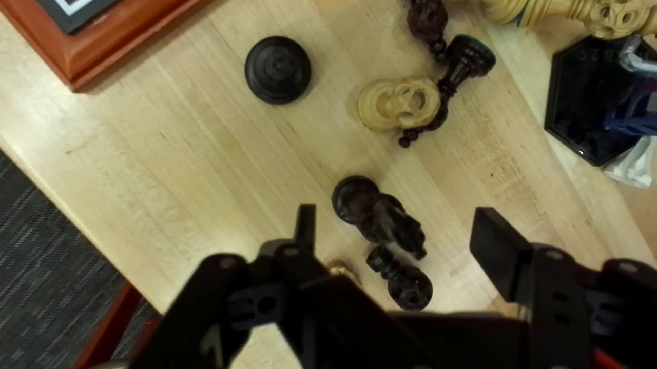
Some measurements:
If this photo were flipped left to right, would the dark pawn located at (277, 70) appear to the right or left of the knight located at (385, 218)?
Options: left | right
right

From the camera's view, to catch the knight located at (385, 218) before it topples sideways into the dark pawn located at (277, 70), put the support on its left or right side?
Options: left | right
left

